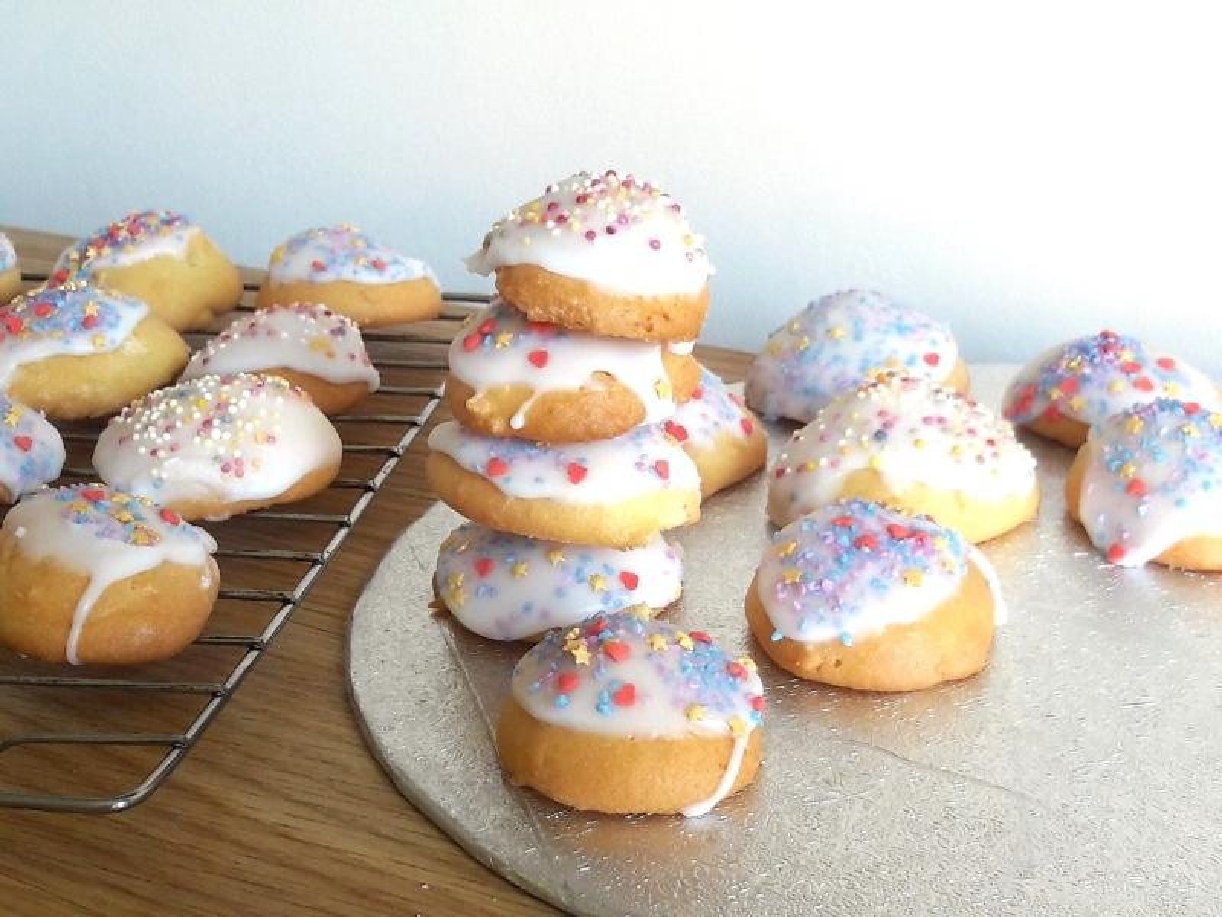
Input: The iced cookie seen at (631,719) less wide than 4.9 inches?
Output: Yes.
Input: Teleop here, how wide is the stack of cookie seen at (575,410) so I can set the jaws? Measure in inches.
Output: 2.1
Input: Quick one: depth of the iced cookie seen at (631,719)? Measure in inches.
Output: 19.1
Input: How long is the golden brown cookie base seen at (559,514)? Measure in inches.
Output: 2.3
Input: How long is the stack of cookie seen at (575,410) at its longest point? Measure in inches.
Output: 4.1
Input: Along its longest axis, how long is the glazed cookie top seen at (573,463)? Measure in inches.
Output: 2.4
